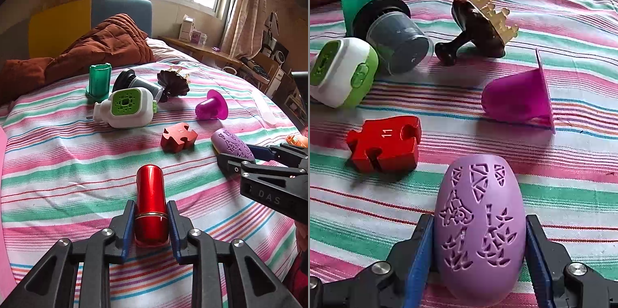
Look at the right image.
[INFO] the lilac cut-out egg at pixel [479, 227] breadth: 4.1 cm.
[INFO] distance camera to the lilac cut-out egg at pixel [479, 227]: 10.0 cm.
